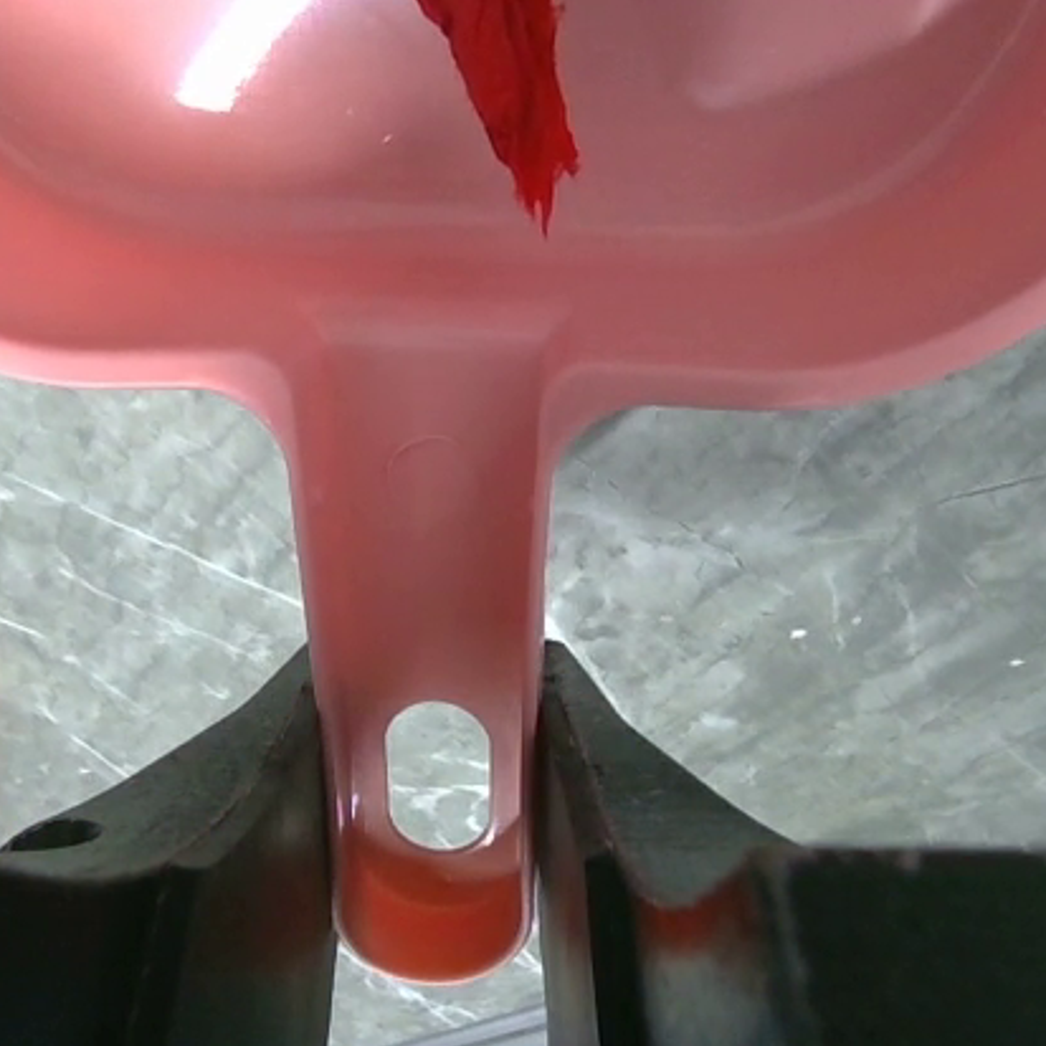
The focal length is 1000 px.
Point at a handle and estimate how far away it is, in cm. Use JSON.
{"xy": [419, 479], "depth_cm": 10.1}
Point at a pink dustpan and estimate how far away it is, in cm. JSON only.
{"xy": [107, 153], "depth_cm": 11.6}
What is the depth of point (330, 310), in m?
0.100
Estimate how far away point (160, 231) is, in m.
0.117
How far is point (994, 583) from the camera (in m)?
0.179
